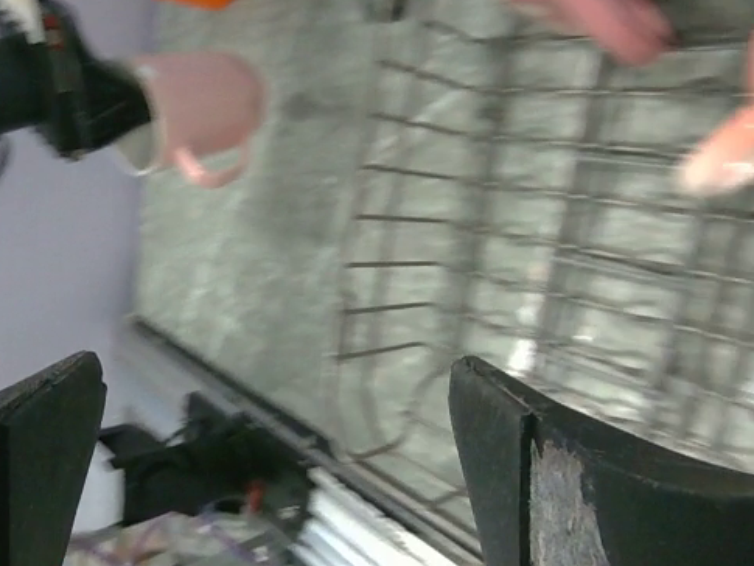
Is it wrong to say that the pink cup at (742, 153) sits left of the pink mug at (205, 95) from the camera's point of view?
Yes
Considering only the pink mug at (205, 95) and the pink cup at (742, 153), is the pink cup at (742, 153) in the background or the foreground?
The foreground
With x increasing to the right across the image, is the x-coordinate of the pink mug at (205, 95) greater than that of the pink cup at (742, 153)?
No
